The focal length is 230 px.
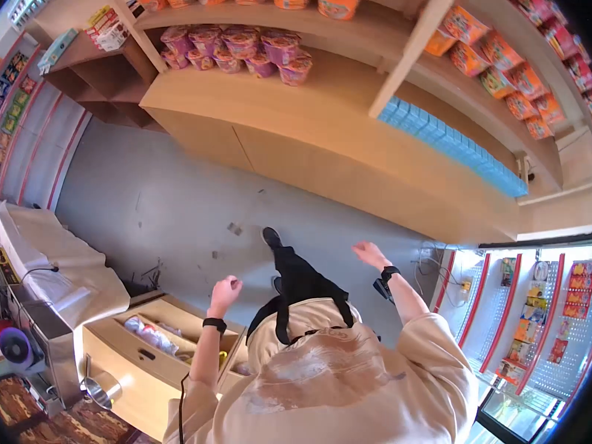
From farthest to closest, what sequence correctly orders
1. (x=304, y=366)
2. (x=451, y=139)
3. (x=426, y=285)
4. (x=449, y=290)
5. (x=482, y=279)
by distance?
(x=426, y=285), (x=449, y=290), (x=482, y=279), (x=451, y=139), (x=304, y=366)

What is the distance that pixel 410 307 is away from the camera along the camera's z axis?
0.46 meters

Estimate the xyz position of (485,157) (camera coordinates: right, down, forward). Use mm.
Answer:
(766, -245, 649)

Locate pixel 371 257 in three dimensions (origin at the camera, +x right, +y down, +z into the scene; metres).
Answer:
(0.215, 0.102, 0.620)

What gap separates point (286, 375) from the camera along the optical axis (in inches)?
11.98

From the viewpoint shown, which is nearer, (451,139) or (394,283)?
(394,283)

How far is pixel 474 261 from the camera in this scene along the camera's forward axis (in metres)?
1.33

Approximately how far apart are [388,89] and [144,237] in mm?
1723

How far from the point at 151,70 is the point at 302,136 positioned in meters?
0.78

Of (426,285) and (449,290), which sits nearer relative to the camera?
(449,290)

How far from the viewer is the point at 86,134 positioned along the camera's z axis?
1472 millimetres

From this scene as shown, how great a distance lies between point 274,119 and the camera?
2.807 ft

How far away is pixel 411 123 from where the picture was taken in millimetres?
697

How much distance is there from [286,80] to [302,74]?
0.07 m

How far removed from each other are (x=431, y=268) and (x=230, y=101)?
164.6cm

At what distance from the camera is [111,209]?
1.45 m

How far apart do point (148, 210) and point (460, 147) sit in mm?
1889

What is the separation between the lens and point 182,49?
0.66 metres

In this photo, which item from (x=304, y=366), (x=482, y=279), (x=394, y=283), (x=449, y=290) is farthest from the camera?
(x=449, y=290)

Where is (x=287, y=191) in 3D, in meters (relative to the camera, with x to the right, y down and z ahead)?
(-0.049, -0.181, 1.340)

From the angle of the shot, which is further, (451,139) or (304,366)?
(451,139)

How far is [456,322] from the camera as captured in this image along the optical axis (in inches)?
49.96

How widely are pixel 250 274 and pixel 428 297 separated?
1320mm
